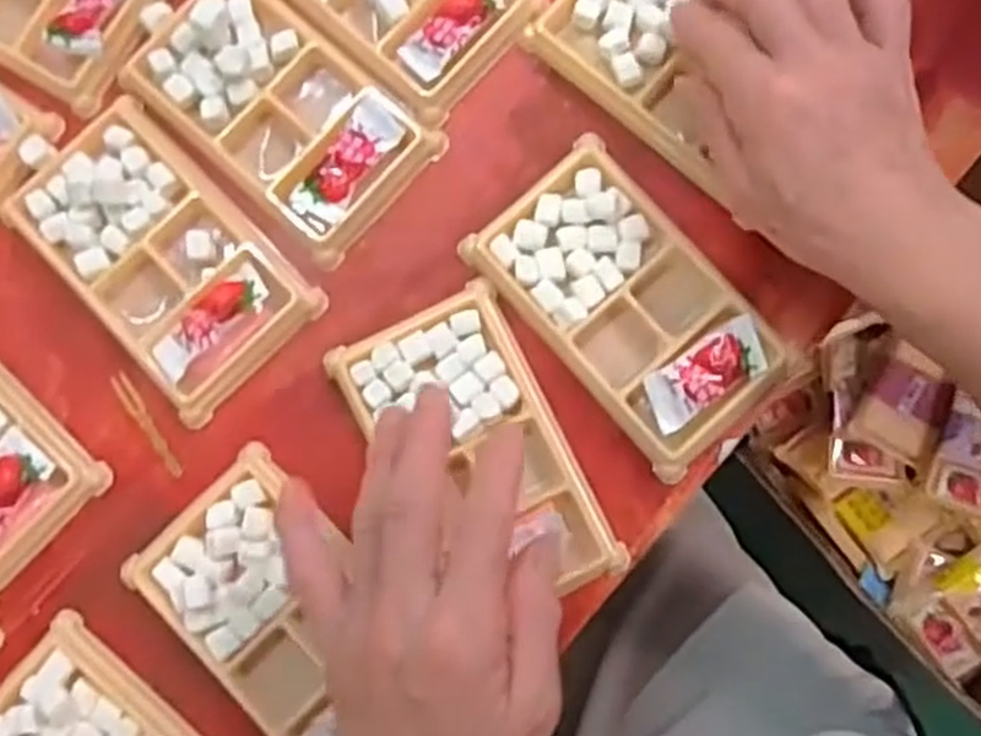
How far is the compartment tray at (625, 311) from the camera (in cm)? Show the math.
Edge pixels: (528, 190), (744, 432)
Physical size ≈ 14.0 cm
Apparent size = √((744 - 528)² + (432 - 190)²) = 324 px
Focal length ≈ 920 px
Depth = focal length × physical size / apparent size = 920 × 14.0 / 324 = 39.8 cm
